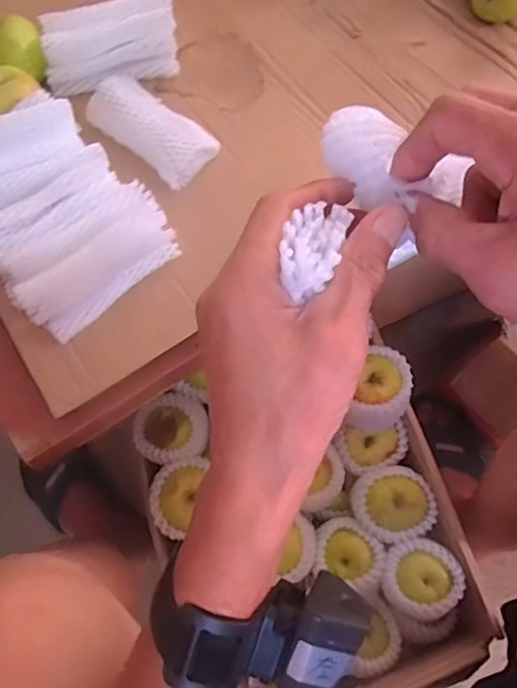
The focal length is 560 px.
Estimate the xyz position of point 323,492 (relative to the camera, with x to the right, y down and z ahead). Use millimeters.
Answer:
(66, 153, 575)

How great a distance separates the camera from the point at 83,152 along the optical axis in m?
0.47

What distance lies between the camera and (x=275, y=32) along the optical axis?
0.58 metres

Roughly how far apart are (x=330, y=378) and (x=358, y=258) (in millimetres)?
54

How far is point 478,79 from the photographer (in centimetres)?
53.6

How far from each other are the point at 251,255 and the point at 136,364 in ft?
0.80

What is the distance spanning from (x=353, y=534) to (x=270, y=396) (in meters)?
0.39

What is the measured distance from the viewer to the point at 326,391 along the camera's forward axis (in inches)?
8.97

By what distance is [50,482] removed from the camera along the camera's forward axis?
30.63 inches

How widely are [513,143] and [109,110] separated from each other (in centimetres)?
40.9

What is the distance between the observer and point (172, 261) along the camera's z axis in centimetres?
46.7

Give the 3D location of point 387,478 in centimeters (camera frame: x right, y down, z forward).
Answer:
(13.3, 13.9, 58.1)

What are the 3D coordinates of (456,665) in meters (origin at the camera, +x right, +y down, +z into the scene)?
(0.206, 0.336, 0.587)

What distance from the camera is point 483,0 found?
1.797 ft

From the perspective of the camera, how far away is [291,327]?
0.760ft

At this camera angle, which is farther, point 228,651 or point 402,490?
point 402,490

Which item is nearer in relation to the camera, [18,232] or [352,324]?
[352,324]

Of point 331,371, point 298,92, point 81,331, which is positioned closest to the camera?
point 331,371

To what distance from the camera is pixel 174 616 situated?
0.785ft

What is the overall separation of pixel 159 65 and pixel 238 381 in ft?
1.44

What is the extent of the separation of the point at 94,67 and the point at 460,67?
0.35 m

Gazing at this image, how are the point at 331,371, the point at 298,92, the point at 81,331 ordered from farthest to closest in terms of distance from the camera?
the point at 298,92 → the point at 81,331 → the point at 331,371
